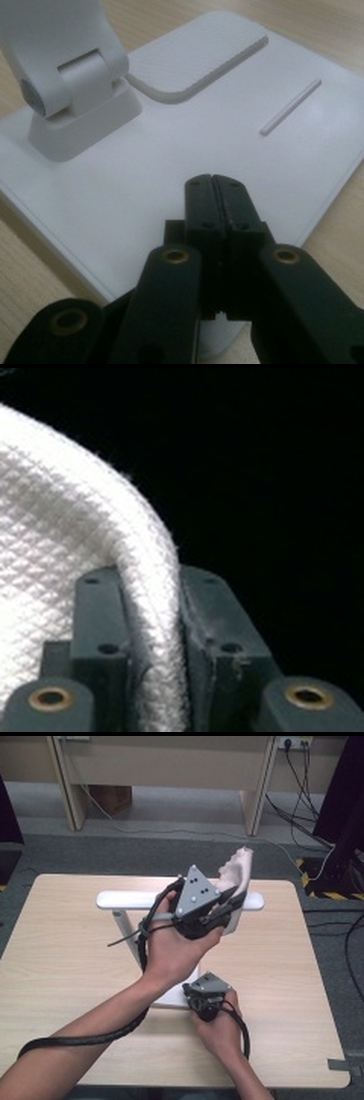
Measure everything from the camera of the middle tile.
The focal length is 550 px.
Estimate the camera's range to the white waffle-knit cloth seen at <11, 547>.
Options: 3.3 cm | 12.2 cm | 5.1 cm | 7.9 cm
12.2 cm
Distance, the white waffle-knit cloth seen at <11, 547> to the spot at pixel <141, 705>?
Options: 14.9 cm | 5.4 cm | 24.8 cm | 9.0 cm
5.4 cm
Which object has the greater depth, the spot at pixel <109, 605> or the spot at pixel <340, 730>?
Options: the spot at pixel <340, 730> | the spot at pixel <109, 605>
the spot at pixel <109, 605>
Depth to the spot at pixel <89, 592>, please.
Options: 14.9 cm | 9.4 cm
9.4 cm
